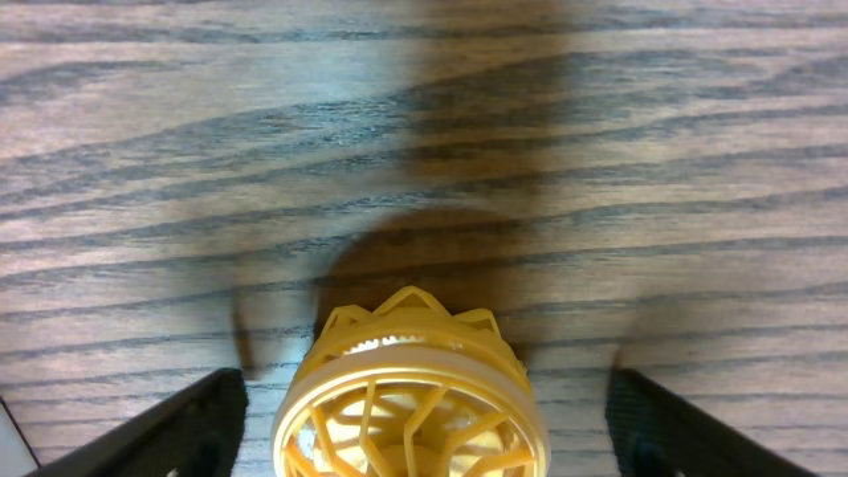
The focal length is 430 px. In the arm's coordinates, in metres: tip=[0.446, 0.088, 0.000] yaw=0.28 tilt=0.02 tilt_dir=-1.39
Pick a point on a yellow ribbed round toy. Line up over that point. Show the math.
Yellow ribbed round toy: pixel (411, 403)
Spot straight below the gripper: (419, 376)
Offset right in the image ≈ -0.001 m
Offset up in the image ≈ 0.017 m, ignoring height (the point only appears below the landing spot because of the viewpoint)
Image right, in the arm's axes = (cos(yaw), sin(yaw)) = (cos(0.28), sin(0.28)) = (0.961, 0.276)
Image up, in the arm's axes = (-sin(yaw), cos(yaw)) = (-0.276, 0.961)
Move = offset right × image right + offset up × image up = -0.001 × (0.961, 0.276) + 0.017 × (-0.276, 0.961) = (-0.006, 0.016) m
Goal = tip + move = (0.446, 0.088) + (-0.006, 0.016) = (0.440, 0.104) m
Length of the move = √((-0.006)² + 0.016²) = 0.017 m
Lined up already (within 0.02 m)? 0.017 < 0.02, so yes
